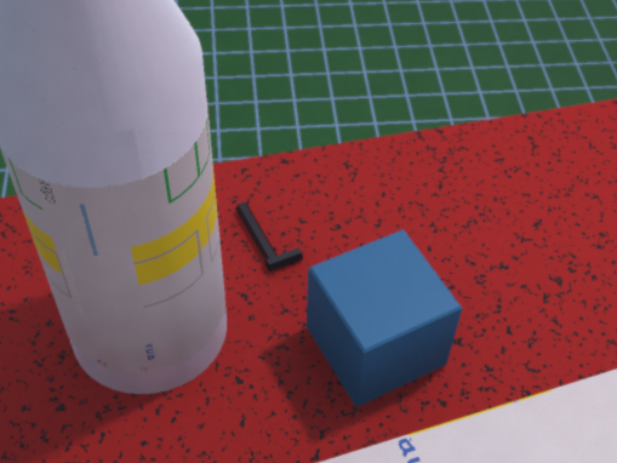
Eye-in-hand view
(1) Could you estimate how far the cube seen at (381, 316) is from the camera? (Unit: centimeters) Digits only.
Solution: 28
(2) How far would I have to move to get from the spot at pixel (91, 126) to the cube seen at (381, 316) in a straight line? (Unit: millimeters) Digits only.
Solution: 114
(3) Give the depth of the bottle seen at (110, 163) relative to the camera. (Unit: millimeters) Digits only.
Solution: 212
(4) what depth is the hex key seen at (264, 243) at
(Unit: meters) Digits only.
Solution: 0.33
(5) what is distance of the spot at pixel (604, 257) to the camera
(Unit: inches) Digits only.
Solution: 13
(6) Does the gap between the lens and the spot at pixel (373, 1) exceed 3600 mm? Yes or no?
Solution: no
